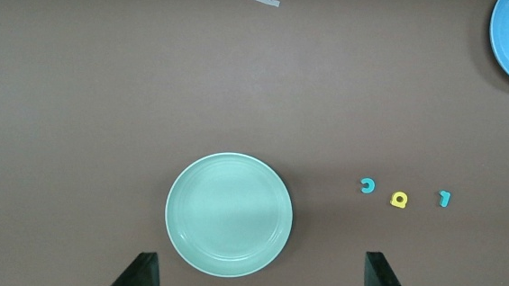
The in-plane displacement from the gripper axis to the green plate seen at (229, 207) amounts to 8 centimeters left and 10 centimeters down.
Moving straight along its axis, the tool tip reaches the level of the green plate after 39 centimeters.
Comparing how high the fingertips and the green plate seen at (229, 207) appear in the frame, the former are lower.
